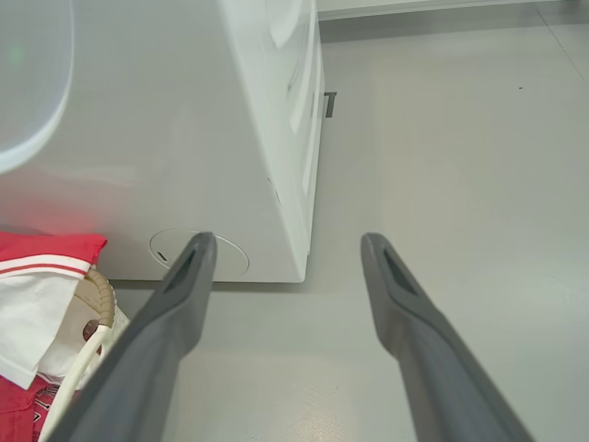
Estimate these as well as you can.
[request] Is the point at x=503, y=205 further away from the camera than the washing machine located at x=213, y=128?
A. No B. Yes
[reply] B
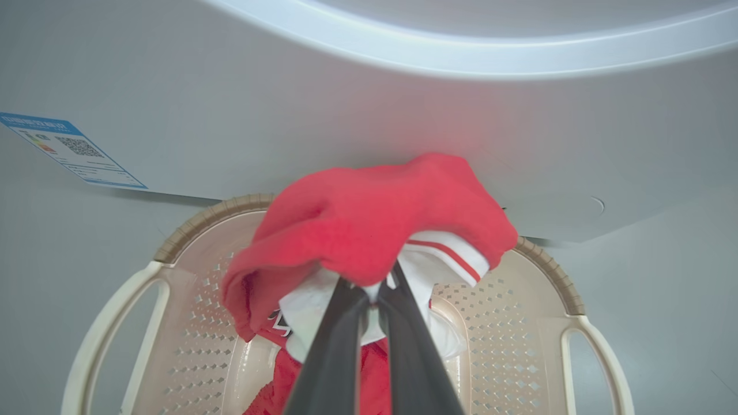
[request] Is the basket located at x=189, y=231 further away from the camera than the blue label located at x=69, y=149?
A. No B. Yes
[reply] A
